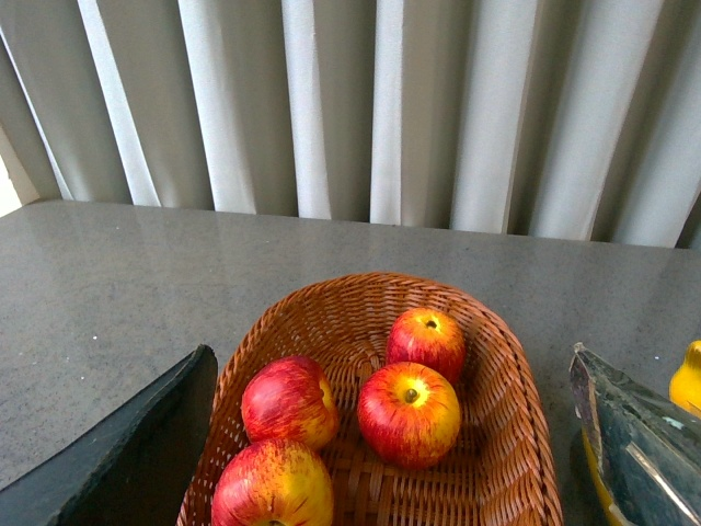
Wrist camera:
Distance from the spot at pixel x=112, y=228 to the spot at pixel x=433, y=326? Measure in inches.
Approximately 23.0 inches.
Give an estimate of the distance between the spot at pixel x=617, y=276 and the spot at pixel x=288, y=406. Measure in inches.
Around 19.4 inches.
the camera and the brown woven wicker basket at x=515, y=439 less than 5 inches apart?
No
